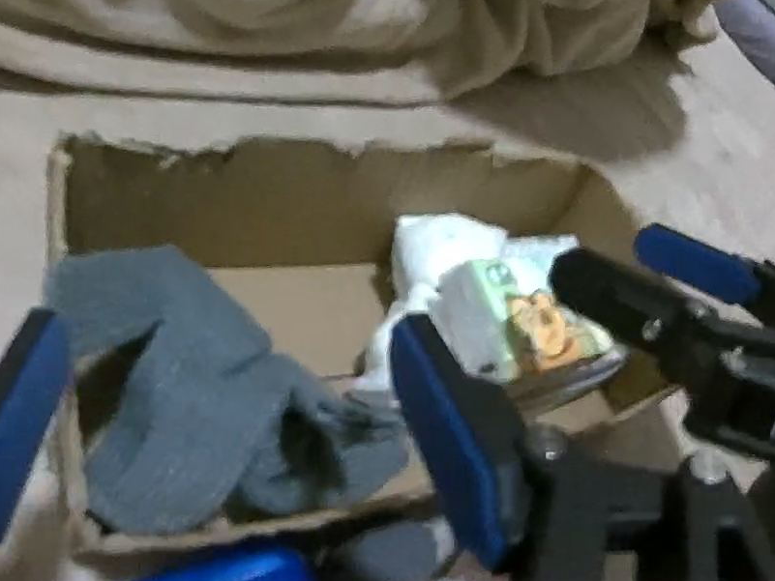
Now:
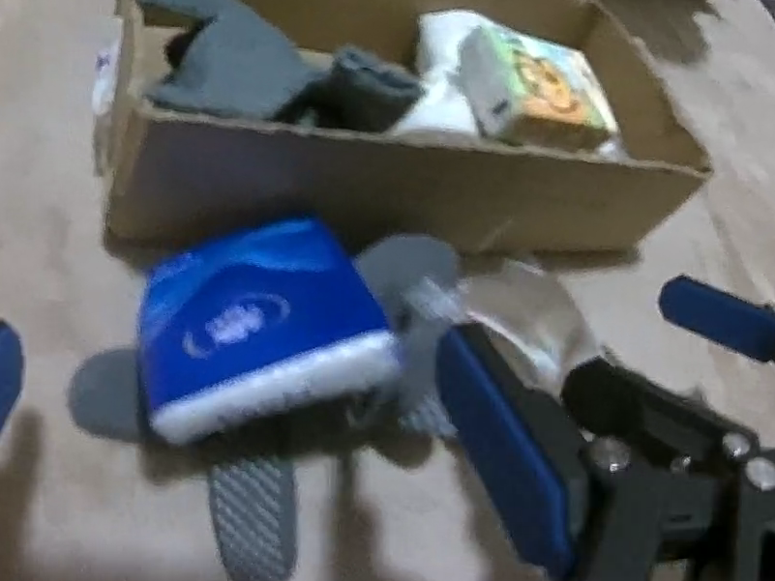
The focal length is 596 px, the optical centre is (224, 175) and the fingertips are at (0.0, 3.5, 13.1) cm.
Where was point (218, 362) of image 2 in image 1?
out of view
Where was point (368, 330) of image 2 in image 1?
out of view
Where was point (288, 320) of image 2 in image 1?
out of view
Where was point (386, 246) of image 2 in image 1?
[364, 542]
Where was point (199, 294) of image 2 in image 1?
out of view
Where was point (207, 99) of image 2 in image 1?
[157, 482]
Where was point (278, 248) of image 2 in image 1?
out of view
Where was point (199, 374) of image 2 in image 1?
out of view
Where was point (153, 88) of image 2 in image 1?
[96, 496]
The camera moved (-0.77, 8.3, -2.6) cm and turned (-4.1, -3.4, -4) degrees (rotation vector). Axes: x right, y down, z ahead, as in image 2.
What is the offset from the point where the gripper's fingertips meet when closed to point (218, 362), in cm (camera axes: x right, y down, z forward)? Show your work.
Match in image 1: out of view, so can't triangulate
Depth by eye ≈ 12.1 cm
Right of the camera = (x - centre x) · depth / focal length = (218 - 224) · 12.1 / 596 = -0.1 cm
Down from the camera = (y - centre y) · depth / focal length = (362 - 175) · 12.1 / 596 = 3.8 cm
From the fingertips = (right, down, depth) - fingertips = (-0.1, 3.8, 12.1) - (0.0, 3.5, 13.1) = (-0.1, 0.3, -1.0) cm
Would closing now pinch that exact spot? yes
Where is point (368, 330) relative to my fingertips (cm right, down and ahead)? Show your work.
Match in image 1: out of view, so can't triangulate
Depth by eye ≈ 11.8 cm
Right of the camera ≈ 3.0 cm
Down from the camera ≈ 3.2 cm
From the fingertips = (right, down, depth) - fingertips = (3.0, 3.2, 11.8) - (0.0, 3.5, 13.1) = (3.0, -0.3, -1.3) cm
Would closing now pinch that exact spot? maybe
